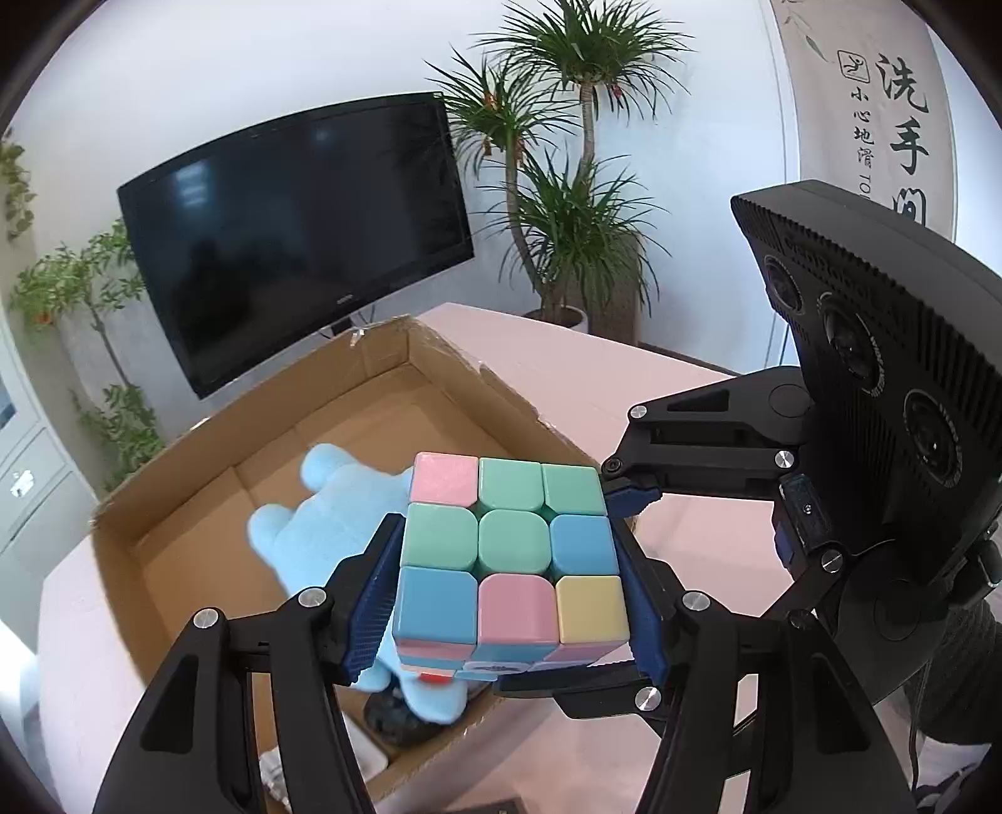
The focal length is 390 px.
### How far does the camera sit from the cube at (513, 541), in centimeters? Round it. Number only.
9

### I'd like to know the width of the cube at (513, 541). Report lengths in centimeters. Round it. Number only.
2

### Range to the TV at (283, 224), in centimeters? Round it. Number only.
91

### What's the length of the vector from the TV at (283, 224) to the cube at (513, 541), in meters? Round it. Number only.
1.20

